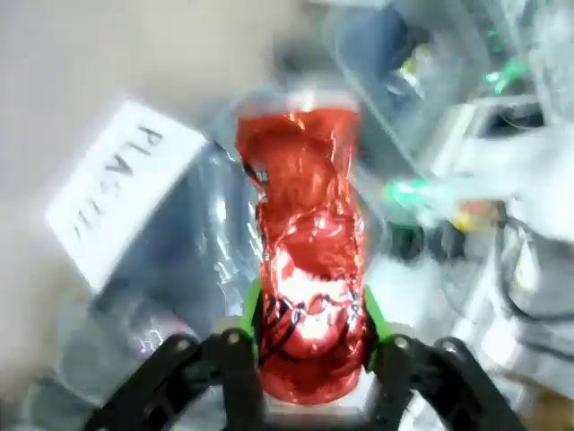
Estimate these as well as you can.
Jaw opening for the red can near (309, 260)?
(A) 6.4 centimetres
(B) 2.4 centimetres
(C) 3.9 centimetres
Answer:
C
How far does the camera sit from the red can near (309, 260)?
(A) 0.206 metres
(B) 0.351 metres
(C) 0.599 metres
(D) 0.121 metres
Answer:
D
